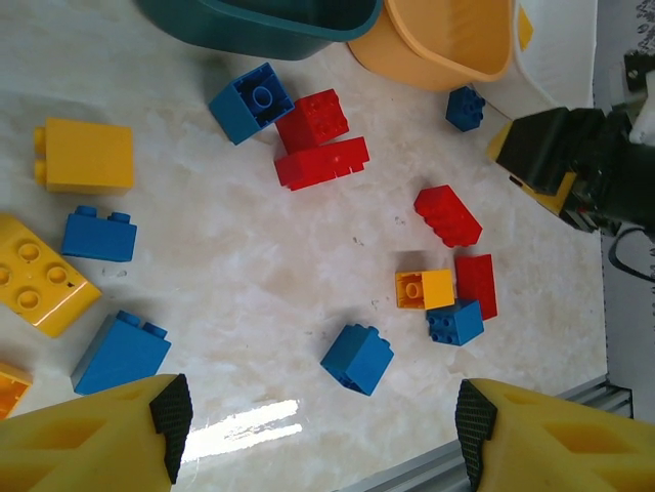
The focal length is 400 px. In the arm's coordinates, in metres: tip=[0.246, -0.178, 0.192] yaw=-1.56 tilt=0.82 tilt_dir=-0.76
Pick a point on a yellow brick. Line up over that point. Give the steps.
Yellow brick: pixel (85, 158)
Spot straight below the gripper: (155, 333)
Offset right in the picture ≈ -0.038 m
Offset up in the picture ≈ 0.087 m
Picture right, in the arm's axes = (cos(yaw), sin(yaw)) = (cos(-1.56), sin(-1.56)) = (0.011, -1.000)
Picture up, in the arm's axes = (-sin(yaw), cos(yaw)) = (1.000, 0.011)
Move = offset right × picture right + offset up × picture up = -0.038 × (0.011, -1.000) + 0.087 × (1.000, 0.011) = (0.087, 0.039) m
Target = tip + move = (0.246, -0.178) + (0.087, 0.039) = (0.333, -0.139) m
Distance to move = √(0.087² + 0.039²) = 0.095 m
Lined up before the move (within 0.02 m)? 0.095 ≥ 0.02, so no
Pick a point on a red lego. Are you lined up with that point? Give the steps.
Red lego: pixel (444, 212)
Spot straight below the gripper: (155, 333)
Offset right in the picture ≈ 0.242 m
Offset up in the picture ≈ 0.093 m
Picture right, in the arm's axes = (cos(yaw), sin(yaw)) = (cos(-1.56), sin(-1.56)) = (0.011, -1.000)
Picture up, in the arm's axes = (-sin(yaw), cos(yaw)) = (1.000, 0.011)
Move = offset right × picture right + offset up × picture up = 0.242 × (0.011, -1.000) + 0.093 × (1.000, 0.011) = (0.096, -0.241) m
Target = tip + move = (0.246, -0.178) + (0.096, -0.241) = (0.342, -0.419) m
Distance to move = √(0.096² + (-0.241)²) = 0.259 m
Lined up (within 0.02 m)? 0.259 ≥ 0.02, so no
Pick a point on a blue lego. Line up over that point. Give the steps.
Blue lego: pixel (256, 99)
Spot straight below the gripper: (155, 333)
Offset right in the picture ≈ 0.053 m
Offset up in the picture ≈ 0.142 m
Picture right, in the arm's axes = (cos(yaw), sin(yaw)) = (cos(-1.56), sin(-1.56)) = (0.011, -1.000)
Picture up, in the arm's axes = (-sin(yaw), cos(yaw)) = (1.000, 0.011)
Move = offset right × picture right + offset up × picture up = 0.053 × (0.011, -1.000) + 0.142 × (1.000, 0.011) = (0.143, -0.051) m
Target = tip + move = (0.246, -0.178) + (0.143, -0.051) = (0.389, -0.229) m
Distance to move = √(0.143² + (-0.051)²) = 0.152 m
Lined up before the move (within 0.02 m)? 0.152 ≥ 0.02, so no
